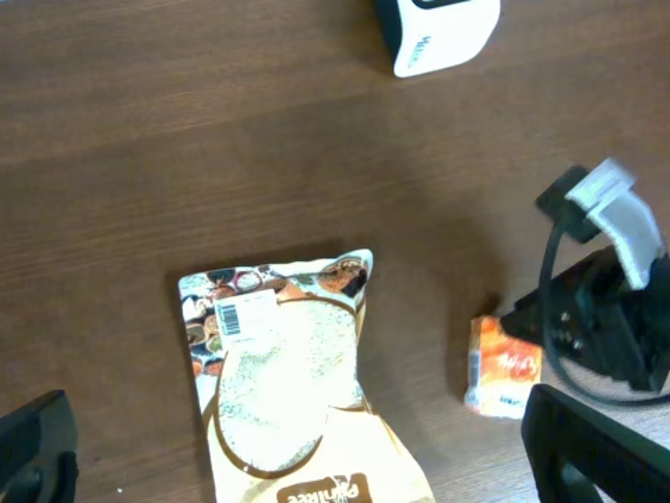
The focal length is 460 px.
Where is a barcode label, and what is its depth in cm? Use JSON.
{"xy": [243, 312], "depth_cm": 35.8}
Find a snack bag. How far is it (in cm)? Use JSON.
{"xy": [504, 358], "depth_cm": 35.7}
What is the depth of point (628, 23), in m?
0.461
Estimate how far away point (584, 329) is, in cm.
28.6
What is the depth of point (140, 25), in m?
0.402
